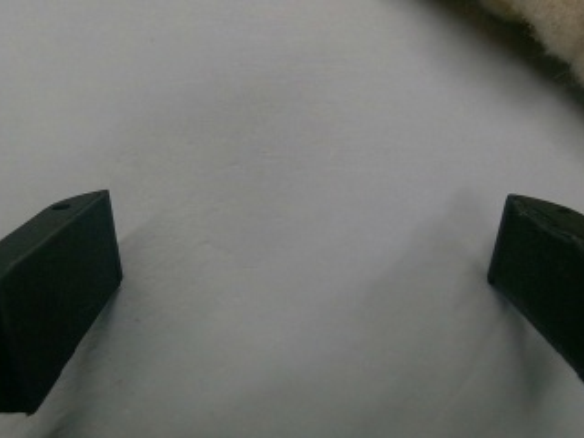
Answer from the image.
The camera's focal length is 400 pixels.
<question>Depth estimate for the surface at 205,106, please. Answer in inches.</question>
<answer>approx. 4.7 inches</answer>
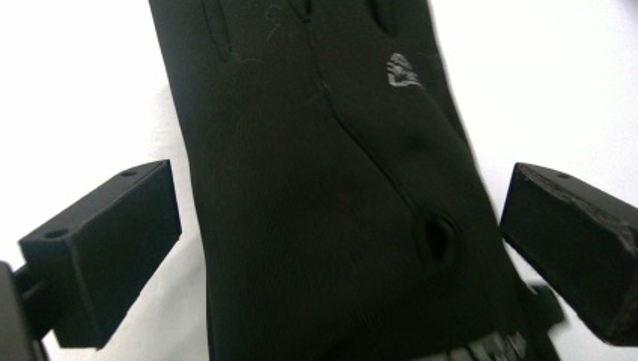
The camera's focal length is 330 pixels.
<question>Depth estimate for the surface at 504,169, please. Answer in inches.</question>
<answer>approx. 4.8 inches</answer>
